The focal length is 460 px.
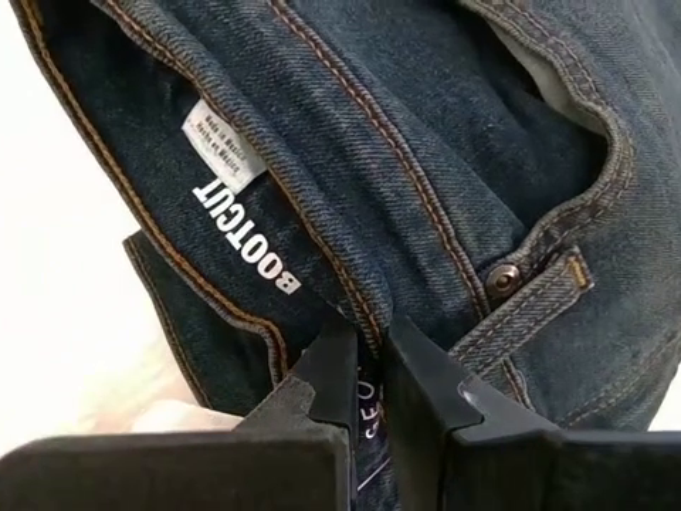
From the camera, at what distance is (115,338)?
16.8cm

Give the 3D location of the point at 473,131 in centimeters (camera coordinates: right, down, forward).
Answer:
(3.3, -3.1, 11.4)

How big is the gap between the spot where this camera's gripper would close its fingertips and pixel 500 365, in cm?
3.2

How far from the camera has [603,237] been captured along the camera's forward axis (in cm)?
12.0

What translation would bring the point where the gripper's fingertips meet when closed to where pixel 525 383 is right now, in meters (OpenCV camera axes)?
(0.040, 0.012, 0.006)

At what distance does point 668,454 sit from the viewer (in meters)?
0.036

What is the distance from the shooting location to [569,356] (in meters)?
0.122

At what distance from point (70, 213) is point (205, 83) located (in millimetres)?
108

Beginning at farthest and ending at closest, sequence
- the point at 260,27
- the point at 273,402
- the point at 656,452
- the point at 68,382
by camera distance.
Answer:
the point at 68,382, the point at 260,27, the point at 273,402, the point at 656,452

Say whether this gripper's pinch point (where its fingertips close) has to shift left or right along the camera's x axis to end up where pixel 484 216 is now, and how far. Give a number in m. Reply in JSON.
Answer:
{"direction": "right", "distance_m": 0.026}

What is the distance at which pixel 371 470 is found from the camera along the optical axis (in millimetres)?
99

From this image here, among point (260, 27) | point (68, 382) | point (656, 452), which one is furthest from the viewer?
point (68, 382)

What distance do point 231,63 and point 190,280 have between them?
0.155 ft

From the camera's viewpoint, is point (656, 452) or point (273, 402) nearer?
point (656, 452)

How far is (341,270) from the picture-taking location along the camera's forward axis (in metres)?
0.094

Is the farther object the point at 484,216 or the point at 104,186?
the point at 104,186

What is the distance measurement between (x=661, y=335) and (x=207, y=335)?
0.426ft

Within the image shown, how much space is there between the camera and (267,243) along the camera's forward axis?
99 millimetres

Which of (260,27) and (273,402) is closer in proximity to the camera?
(273,402)

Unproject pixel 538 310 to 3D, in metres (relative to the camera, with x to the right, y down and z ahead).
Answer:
(0.046, 0.013, 0.107)

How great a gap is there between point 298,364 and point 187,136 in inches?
2.19

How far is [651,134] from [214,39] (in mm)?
116

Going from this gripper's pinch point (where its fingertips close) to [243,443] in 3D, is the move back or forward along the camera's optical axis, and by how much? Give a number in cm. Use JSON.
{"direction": "back", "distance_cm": 7.5}

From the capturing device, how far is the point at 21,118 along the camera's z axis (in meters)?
0.163

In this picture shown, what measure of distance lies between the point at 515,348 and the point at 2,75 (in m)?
0.192

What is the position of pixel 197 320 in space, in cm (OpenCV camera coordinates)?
(-3.6, 1.6, 11.4)

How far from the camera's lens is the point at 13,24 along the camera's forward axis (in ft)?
0.538
